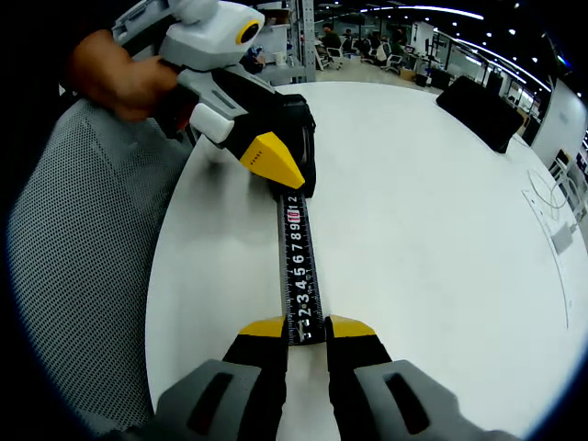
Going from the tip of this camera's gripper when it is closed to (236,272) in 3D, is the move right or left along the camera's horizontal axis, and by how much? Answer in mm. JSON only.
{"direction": "left", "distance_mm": 57}

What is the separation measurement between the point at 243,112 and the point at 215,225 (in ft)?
0.354

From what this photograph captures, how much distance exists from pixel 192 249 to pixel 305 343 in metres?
0.132

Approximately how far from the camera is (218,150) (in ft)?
0.833

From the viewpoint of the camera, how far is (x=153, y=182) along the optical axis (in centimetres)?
19.9

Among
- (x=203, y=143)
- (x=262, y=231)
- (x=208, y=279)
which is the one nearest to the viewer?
(x=208, y=279)

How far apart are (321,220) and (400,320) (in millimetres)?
107

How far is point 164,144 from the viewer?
0.221 m

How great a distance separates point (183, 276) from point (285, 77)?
3.171 feet

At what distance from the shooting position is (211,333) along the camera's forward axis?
12.2 centimetres

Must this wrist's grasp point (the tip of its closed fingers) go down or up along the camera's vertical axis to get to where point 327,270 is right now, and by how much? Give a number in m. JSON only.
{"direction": "up", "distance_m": 0.026}

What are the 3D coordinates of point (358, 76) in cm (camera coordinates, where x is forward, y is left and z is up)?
(262.7, -102.9, 263.9)

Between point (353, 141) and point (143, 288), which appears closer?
point (143, 288)

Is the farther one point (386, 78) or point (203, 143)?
point (386, 78)

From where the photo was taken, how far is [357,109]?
30.3 cm

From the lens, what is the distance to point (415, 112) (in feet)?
1.017

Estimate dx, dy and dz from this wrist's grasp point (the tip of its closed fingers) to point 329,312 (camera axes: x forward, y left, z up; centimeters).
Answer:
(0.3, -1.6, -0.1)

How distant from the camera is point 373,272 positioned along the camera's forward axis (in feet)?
0.468

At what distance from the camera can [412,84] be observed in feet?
8.506

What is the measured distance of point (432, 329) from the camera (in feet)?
0.363

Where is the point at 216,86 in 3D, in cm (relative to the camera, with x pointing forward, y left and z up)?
(11.6, 6.7, 11.0)

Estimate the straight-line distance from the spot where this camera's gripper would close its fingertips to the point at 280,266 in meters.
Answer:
0.040

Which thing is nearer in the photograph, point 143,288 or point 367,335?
point 367,335

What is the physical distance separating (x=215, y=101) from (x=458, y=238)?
9.76 inches

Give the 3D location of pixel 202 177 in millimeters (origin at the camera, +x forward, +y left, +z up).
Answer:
(221, 125, 60)

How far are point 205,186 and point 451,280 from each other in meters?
0.277

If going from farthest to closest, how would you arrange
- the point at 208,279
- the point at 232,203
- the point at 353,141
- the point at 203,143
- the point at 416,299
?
the point at 203,143
the point at 353,141
the point at 232,203
the point at 208,279
the point at 416,299
